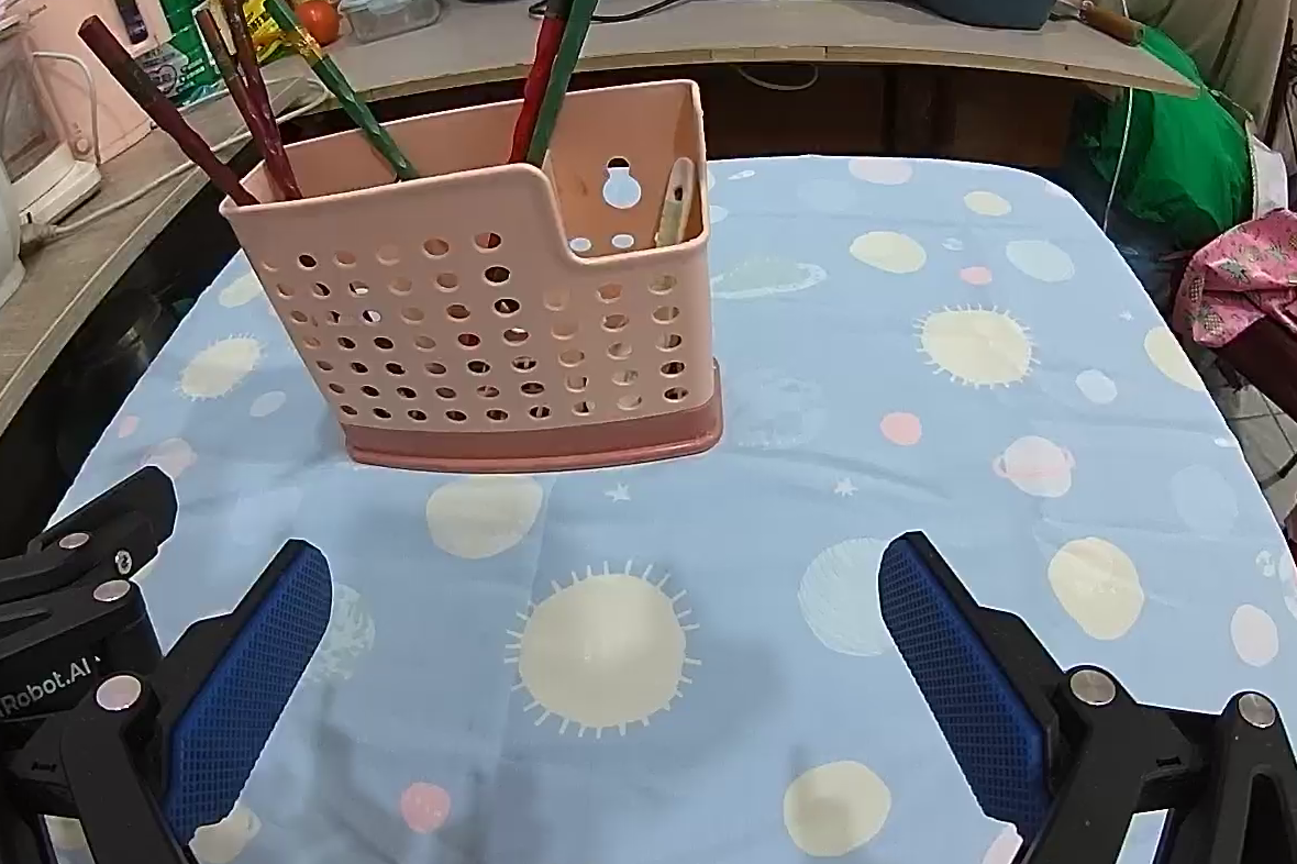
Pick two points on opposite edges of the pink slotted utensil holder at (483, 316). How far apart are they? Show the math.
True size: about 15.9 cm
Edges: (455, 110), (496, 471)
Size in pixels = sqrt((496 - 455)^2 + (471 - 110)^2) = 363 px
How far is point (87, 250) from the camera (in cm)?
43.2
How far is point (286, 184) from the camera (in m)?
0.269
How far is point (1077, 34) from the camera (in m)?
0.650
